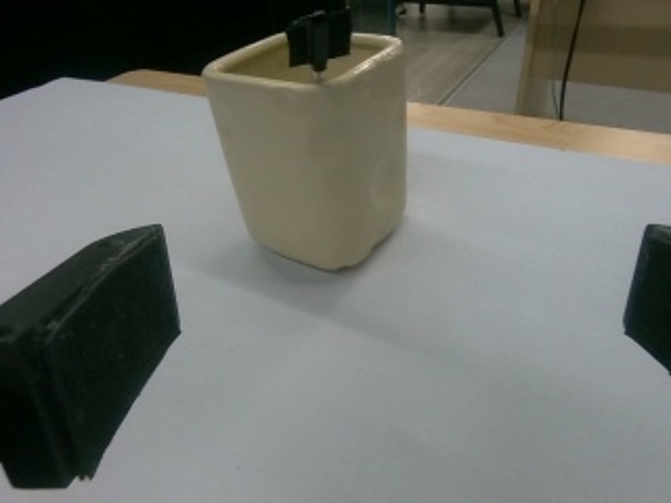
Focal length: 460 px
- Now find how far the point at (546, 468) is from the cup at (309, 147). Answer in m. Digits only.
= 0.162
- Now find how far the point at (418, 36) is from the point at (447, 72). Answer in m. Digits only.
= 0.764
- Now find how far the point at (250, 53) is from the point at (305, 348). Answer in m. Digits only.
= 0.156
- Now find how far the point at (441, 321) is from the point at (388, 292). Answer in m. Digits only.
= 0.034
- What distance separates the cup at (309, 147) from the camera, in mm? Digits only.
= 208
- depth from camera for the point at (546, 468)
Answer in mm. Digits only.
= 163
